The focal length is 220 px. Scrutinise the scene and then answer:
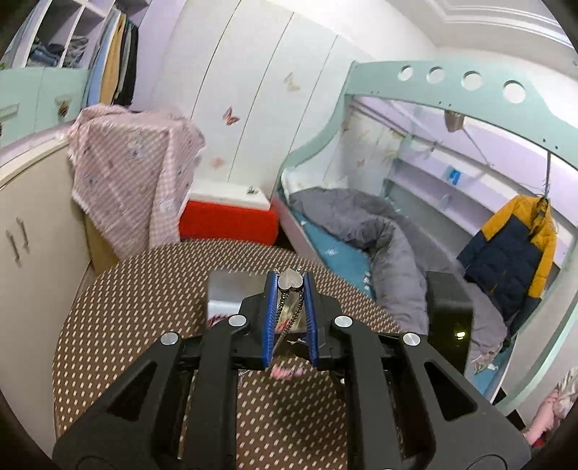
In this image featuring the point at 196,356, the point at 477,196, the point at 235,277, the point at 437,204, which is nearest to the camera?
the point at 196,356

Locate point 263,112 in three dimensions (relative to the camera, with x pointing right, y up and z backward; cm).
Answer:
(-19.4, 79.3, -145.1)

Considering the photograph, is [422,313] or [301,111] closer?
[422,313]

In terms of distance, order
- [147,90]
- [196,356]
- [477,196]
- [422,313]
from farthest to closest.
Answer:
[477,196], [147,90], [422,313], [196,356]

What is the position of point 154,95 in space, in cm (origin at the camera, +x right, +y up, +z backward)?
(-90.4, 85.1, -109.6)

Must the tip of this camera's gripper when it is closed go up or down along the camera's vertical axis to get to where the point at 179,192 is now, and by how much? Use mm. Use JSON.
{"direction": "up", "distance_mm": 214}

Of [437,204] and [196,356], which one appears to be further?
[437,204]

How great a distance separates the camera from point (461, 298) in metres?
0.096

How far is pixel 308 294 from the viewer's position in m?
0.099

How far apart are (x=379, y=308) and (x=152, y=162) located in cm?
88.0

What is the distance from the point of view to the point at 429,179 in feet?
5.515

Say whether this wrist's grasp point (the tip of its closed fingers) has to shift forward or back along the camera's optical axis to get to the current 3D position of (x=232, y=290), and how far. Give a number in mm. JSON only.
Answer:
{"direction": "forward", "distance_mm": 126}

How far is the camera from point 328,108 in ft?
5.178

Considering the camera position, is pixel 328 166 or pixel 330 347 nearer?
pixel 330 347

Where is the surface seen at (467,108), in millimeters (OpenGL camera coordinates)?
(782, 516, -659)

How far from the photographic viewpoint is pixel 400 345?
0.063m

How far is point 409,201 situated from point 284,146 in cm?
124.5

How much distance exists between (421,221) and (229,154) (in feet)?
5.494

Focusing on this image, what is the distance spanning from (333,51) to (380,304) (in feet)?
5.691

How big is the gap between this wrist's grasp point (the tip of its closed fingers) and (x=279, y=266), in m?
0.307

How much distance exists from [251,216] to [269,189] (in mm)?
409

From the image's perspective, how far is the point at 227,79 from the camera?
1235 millimetres

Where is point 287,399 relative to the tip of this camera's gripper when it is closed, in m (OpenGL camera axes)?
(-0.004, -0.169, -0.073)

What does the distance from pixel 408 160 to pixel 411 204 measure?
1.427 ft

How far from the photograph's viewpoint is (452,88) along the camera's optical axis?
712mm

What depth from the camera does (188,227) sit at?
130.6cm

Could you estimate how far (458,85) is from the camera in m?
0.675
